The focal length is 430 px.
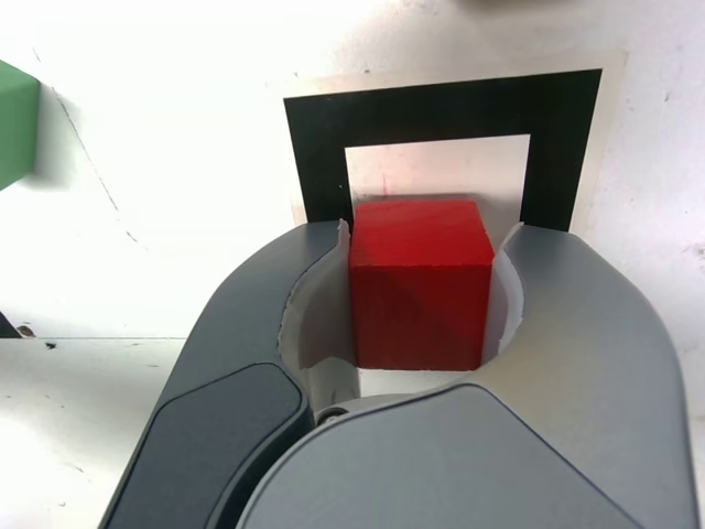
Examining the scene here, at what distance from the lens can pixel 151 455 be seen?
0.208 ft

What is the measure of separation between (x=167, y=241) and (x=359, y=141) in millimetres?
92

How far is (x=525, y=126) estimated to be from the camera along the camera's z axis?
0.452 feet

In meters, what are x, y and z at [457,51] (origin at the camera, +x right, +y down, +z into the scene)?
(0.032, -0.064, 0.127)

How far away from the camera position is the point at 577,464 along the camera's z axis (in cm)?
5.2

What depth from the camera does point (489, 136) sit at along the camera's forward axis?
0.14 meters

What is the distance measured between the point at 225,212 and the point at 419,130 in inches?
3.15

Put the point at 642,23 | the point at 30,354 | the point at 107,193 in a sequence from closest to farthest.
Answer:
1. the point at 642,23
2. the point at 107,193
3. the point at 30,354

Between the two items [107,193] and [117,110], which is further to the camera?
[107,193]

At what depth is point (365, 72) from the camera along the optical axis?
0.13 m

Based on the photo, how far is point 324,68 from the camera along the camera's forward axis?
13.4 centimetres

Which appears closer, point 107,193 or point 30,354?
point 107,193

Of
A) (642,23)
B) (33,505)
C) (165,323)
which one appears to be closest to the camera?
(642,23)

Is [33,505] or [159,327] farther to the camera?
[33,505]

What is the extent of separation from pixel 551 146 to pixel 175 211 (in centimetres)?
14.0

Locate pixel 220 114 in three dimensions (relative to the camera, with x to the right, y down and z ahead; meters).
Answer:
(-0.044, -0.051, 0.145)

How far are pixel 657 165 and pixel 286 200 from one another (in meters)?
0.13

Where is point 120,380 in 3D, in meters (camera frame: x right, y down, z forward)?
(-0.130, 0.066, 0.243)

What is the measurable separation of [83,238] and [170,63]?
0.09m

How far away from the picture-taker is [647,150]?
0.14m

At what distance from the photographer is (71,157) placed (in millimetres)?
161

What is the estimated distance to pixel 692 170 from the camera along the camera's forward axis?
0.14m

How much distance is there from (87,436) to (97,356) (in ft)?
0.31
